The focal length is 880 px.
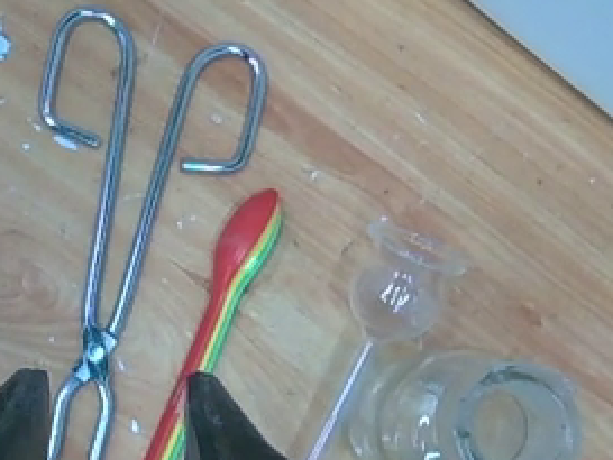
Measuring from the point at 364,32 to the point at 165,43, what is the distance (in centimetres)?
7.4

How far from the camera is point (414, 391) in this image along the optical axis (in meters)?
0.259

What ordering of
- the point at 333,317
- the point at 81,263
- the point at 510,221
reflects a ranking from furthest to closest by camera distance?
the point at 510,221
the point at 333,317
the point at 81,263

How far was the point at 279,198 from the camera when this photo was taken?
31.2cm

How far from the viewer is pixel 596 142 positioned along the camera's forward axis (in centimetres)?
34.9

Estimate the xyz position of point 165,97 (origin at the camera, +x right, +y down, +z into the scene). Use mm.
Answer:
(-50, -47, 309)

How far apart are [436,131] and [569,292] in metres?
0.076

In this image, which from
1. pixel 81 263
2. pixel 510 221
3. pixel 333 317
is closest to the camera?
pixel 81 263

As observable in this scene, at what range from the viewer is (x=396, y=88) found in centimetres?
33.2

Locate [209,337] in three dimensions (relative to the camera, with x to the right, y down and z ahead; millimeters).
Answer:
(-33, 36, 292)

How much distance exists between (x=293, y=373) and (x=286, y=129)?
0.087 meters

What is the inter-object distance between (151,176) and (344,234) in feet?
0.234

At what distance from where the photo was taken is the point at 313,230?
1.031 ft

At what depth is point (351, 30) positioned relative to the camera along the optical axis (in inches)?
13.06

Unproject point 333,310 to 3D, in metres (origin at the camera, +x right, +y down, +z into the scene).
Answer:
(0.009, 0.028, 0.311)

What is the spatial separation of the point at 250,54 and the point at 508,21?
94 mm

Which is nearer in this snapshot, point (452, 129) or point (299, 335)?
point (299, 335)

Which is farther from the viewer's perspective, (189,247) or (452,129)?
(452,129)

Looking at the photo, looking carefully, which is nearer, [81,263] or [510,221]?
[81,263]

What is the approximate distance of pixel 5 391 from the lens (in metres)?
0.126

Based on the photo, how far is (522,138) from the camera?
0.342 meters

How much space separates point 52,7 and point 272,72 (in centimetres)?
8.2

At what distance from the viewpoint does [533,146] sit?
0.342m
